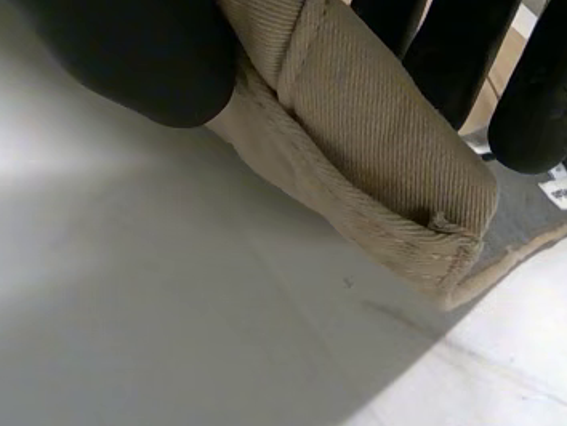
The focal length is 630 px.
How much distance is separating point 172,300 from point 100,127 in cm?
5.5

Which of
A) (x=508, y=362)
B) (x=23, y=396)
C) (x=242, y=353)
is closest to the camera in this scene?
(x=23, y=396)

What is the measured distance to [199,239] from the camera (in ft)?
0.549

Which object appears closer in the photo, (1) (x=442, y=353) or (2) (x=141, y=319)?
(2) (x=141, y=319)

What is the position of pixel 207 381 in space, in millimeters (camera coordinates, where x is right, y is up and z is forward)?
(-16, -36, 142)

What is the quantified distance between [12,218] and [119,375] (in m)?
0.042

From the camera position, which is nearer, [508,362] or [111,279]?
[111,279]

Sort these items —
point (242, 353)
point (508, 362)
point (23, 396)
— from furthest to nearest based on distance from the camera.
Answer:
1. point (508, 362)
2. point (242, 353)
3. point (23, 396)

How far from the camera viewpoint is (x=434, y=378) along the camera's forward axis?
0.177 metres

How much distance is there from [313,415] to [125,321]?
1.88 inches

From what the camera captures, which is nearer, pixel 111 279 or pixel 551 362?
pixel 111 279

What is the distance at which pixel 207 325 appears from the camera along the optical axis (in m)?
0.151

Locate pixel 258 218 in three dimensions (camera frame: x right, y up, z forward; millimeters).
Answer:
(-7, -1, 184)

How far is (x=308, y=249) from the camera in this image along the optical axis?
18.6 centimetres

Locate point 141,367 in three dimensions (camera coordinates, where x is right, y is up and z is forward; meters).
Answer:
(-0.029, -0.032, 0.136)

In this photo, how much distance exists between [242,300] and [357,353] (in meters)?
0.034

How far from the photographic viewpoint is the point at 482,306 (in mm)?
212

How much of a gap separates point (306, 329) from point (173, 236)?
41mm

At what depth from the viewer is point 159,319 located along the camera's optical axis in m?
0.146

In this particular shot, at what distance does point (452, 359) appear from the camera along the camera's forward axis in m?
0.187

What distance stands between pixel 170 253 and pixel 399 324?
0.230 feet

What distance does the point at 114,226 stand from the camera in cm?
15.6

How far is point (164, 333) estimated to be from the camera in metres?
0.144
